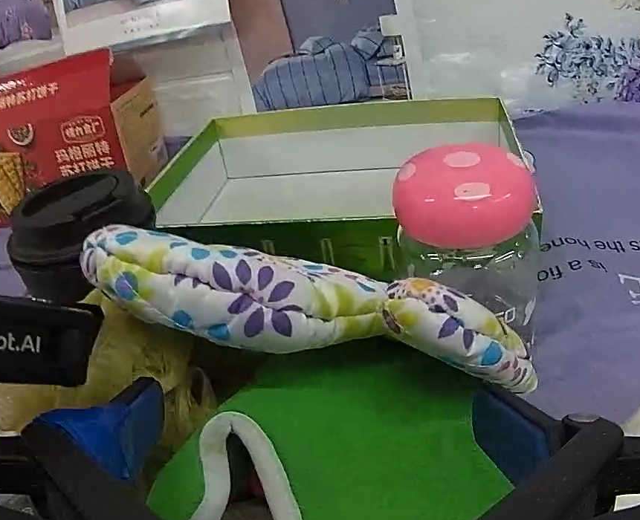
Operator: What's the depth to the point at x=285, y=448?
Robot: About 160 mm.
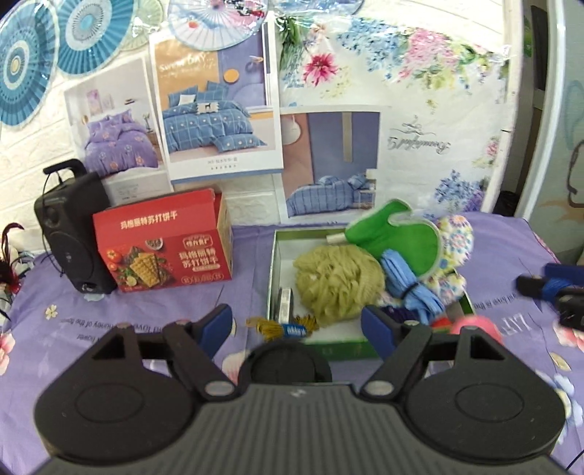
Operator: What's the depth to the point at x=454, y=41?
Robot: About 332 mm.
